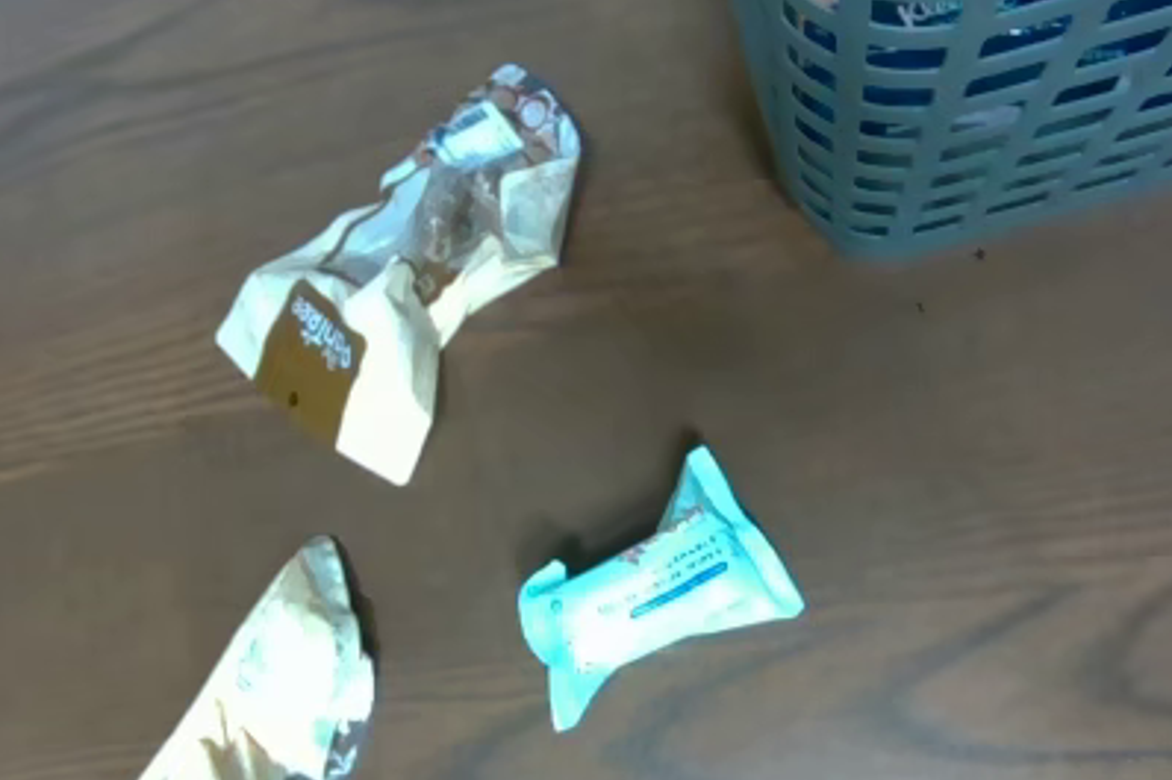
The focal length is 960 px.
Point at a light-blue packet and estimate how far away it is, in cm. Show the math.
Location: (702, 581)
Opposite edges: (529, 640), (755, 527)
Span in the image = √((755 − 529)² + (640 − 527)²) = 253 px
Physical span ≈ 11.5 cm
Distance from the camera = focal length × physical span / span in the image = 960 × 11.5 / 253 = 43.6 cm
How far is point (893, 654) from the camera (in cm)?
43.0
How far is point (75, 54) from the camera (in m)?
0.61
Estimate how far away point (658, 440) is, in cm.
47.4
